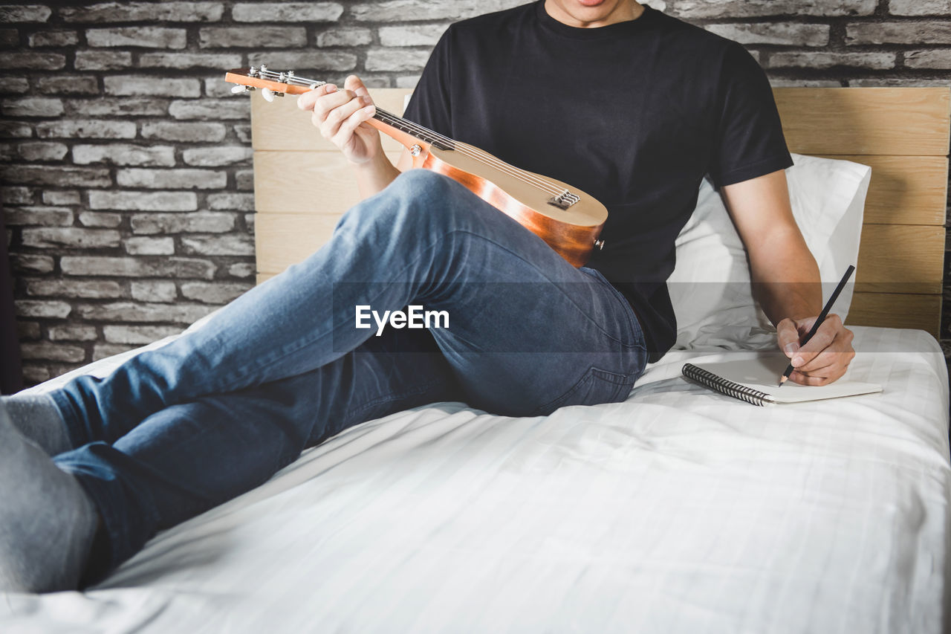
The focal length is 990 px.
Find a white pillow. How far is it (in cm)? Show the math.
Position in the image: (729, 268)
Endpoints: (673, 346), (869, 172)
Size in pixels = √((869 - 673)² + (346 - 172)²) = 262 px
True size ≈ 38.2 cm
Depth = focal length × true size / size in pixels = 990 × 38.2 / 262 = 144.3 cm
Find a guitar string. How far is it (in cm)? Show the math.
Position in the image: (437, 136)
Endpoints: (267, 70), (574, 196)
Size in pixels = √((574 - 267)² + (196 - 70)²) = 332 px
True size ≈ 42.8 cm
Depth = focal length × true size / size in pixels = 990 × 42.8 / 332 = 127.6 cm
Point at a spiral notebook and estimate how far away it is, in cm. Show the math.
Position in the image: (767, 379)
Endpoints: (683, 372), (880, 390)
Size in pixels = √((880 - 683)² + (390 - 372)²) = 198 px
True size ≈ 23.3 cm
Depth = focal length × true size / size in pixels = 990 × 23.3 / 198 = 116.5 cm
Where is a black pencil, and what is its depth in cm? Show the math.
Position in the image: (820, 319)
Endpoints: (778, 386), (852, 265)
Size in pixels = √((852 - 778)² + (386 - 265)²) = 142 px
True size ≈ 16.2 cm
Depth = focal length × true size / size in pixels = 990 × 16.2 / 142 = 112.9 cm
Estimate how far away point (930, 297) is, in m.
1.59
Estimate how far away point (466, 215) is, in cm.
99.6
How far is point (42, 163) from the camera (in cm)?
198.0
